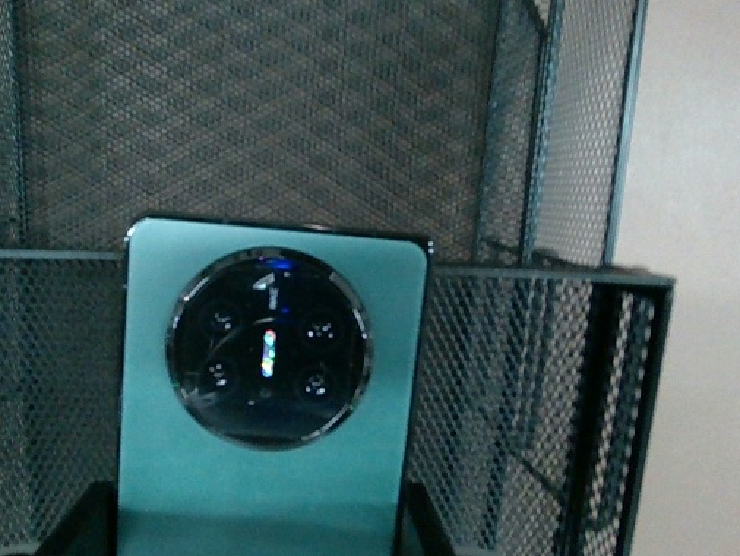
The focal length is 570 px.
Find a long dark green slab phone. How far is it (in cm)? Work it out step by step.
Location: (271, 344)
Edges: (122, 432), (405, 443)
Apparent size = sqrt((405 - 122)^2 + (443 - 432)^2) = 283 px
True size: about 6.7 cm
Distance from the camera = focal length * true size / apparent size = 570 * 6.7 / 283 = 13.5 cm
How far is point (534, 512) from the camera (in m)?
0.225
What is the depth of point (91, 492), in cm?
14.3
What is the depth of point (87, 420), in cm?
30.6
